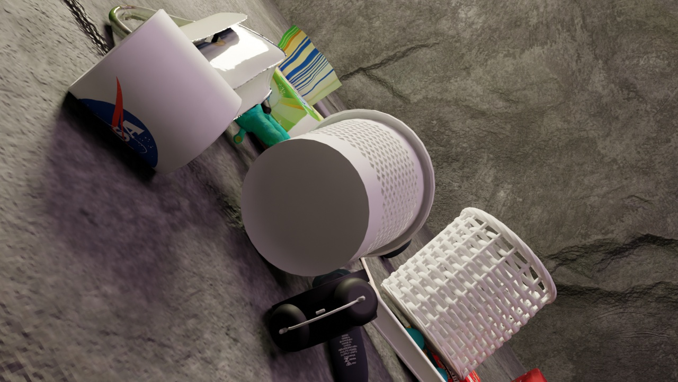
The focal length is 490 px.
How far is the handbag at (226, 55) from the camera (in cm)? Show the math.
Opposite edges: (120, 5), (263, 101)
True span ≈ 17.9 cm
Span in pixels = √((263 − 120)² + (101 − 5)²) = 172 px
Depth = focal length × true span ÷ span in pixels = 490 × 17.9 ÷ 172 = 51.0 cm
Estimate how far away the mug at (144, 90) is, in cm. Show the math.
Opposite edges: (113, 48), (204, 151)
True span ≈ 11.1 cm
Span in pixels = √((204 − 113)² + (151 − 48)²) = 137 px
Depth = focal length × true span ÷ span in pixels = 490 × 11.1 ÷ 137 = 39.7 cm
